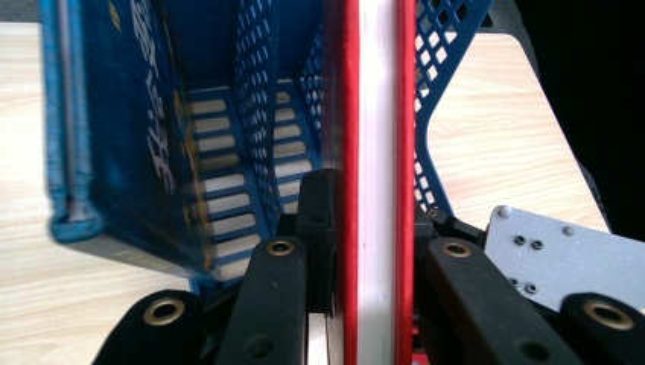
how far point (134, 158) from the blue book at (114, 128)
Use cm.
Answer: 1.3
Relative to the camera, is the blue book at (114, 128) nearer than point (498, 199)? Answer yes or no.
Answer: Yes
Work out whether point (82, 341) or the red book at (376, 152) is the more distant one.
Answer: point (82, 341)
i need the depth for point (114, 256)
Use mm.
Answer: 77
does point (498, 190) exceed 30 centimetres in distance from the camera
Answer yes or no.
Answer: Yes
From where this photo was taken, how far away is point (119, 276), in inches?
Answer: 12.2
